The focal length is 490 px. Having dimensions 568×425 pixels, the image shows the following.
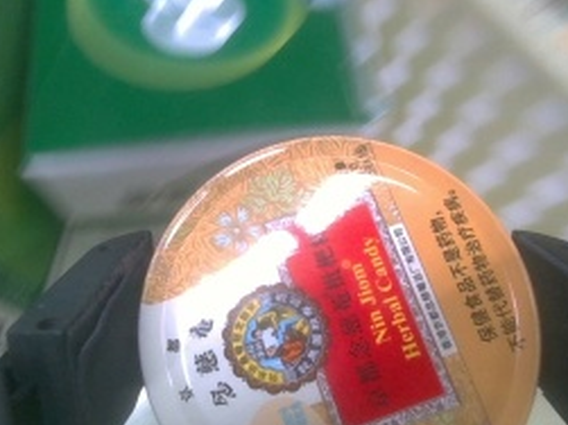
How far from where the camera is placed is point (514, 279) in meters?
0.078

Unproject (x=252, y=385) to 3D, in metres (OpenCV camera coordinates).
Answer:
(-0.005, 0.026, 0.072)

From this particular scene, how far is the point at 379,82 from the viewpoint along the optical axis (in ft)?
0.564

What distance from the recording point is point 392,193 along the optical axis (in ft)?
0.256

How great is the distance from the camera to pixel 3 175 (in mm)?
106

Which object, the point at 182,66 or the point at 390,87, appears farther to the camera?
the point at 390,87

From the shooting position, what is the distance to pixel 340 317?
0.241ft

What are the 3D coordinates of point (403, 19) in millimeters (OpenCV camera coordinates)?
(36, -57, 147)

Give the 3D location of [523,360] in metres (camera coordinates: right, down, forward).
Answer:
(0.037, 0.023, 0.075)

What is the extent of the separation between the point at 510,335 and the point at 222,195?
50 millimetres

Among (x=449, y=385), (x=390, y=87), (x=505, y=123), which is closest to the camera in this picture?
(x=449, y=385)

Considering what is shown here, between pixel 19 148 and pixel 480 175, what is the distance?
5.04 inches

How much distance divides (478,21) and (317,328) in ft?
0.316

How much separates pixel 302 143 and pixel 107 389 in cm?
4.9

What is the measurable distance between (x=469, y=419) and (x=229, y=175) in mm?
53

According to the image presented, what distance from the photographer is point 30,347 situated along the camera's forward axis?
62 mm

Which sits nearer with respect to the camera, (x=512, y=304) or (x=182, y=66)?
(x=512, y=304)

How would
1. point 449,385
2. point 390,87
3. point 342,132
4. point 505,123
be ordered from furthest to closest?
point 390,87, point 505,123, point 342,132, point 449,385

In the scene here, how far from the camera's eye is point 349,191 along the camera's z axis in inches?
3.06

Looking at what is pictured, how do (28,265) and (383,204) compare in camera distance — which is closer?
(383,204)

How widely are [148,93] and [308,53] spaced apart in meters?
0.038

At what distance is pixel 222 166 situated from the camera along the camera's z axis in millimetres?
110

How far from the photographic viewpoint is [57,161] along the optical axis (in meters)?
0.101
